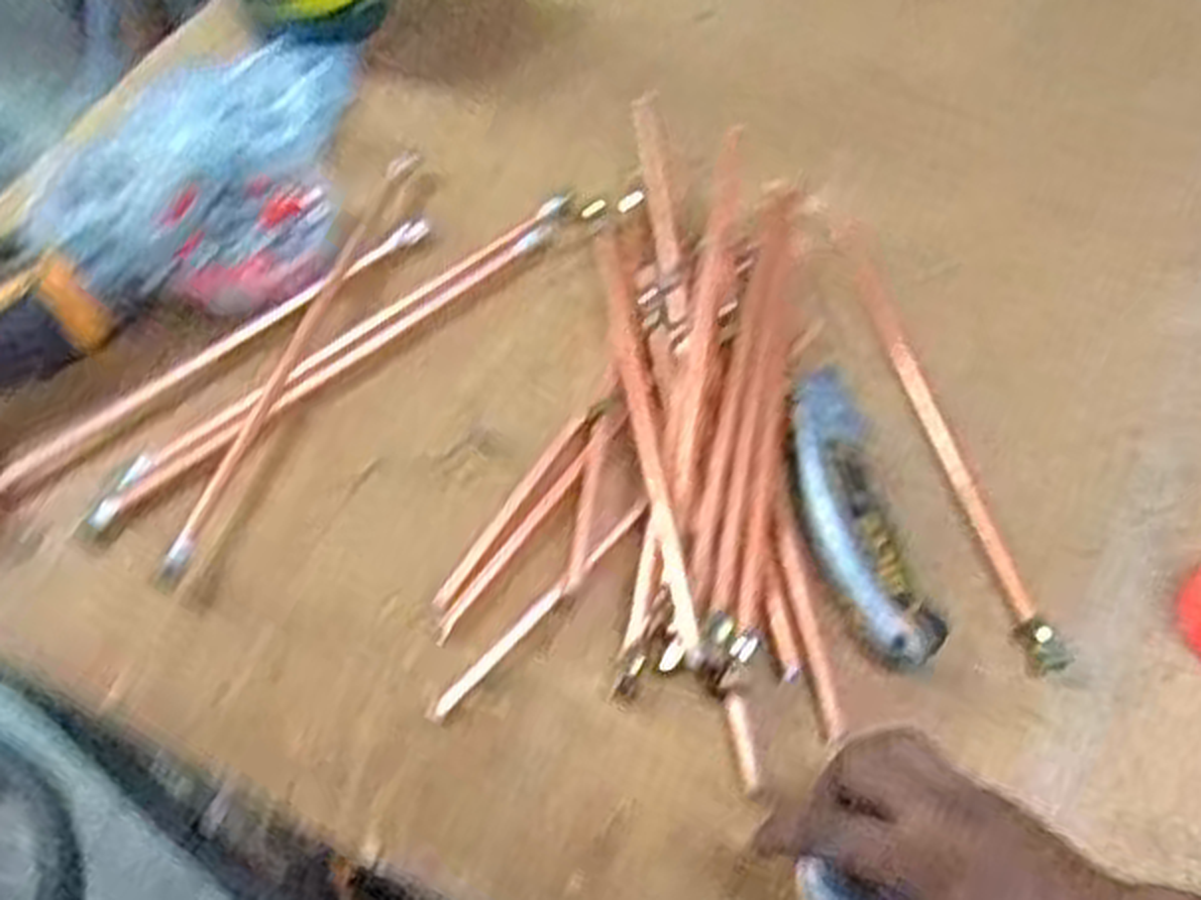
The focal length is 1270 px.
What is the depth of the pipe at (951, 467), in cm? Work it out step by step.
Opposite edges: (836, 222), (1056, 673)
Real size parallel to the image plane ~ 26.3 cm
Size in the image = sqrt((1056 - 836)**2 + (673 - 222)**2) = 502 px
Distance = focal length * real size / size in the image = 1270 * 26.3 / 502 = 66.5 cm
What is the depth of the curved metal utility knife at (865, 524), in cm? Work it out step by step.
Opposite edges: (798, 379), (912, 669)
Real size parallel to the image plane ~ 15.4 cm
Size in the image = sqrt((912 - 798)**2 + (669 - 379)**2) = 312 px
Distance = focal length * real size / size in the image = 1270 * 15.4 / 312 = 62.7 cm
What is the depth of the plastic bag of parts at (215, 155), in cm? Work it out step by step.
Opposite edges: (28, 208), (337, 208)
Real size parallel to the image plane ~ 18.5 cm
Size in the image = 337 - 28 = 309 px
Distance = focal length * real size / size in the image = 1270 * 18.5 / 309 = 76.0 cm
